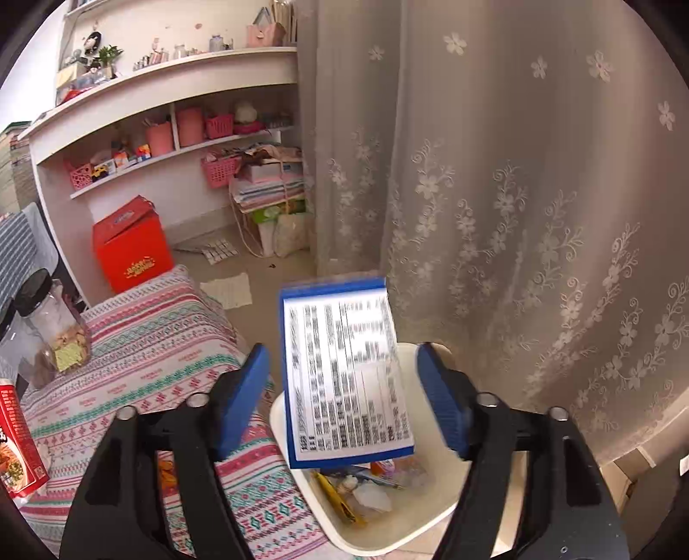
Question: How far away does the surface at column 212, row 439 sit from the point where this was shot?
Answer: about 6.1 centimeters

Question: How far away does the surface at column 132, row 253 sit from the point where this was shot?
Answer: about 65.4 centimeters

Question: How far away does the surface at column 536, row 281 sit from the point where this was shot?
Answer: about 28.7 centimeters

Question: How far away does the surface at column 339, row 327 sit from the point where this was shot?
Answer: about 12.1 centimeters

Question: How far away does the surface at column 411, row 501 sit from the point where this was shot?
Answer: about 33.8 centimeters

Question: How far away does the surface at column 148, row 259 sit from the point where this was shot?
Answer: about 71.3 centimeters

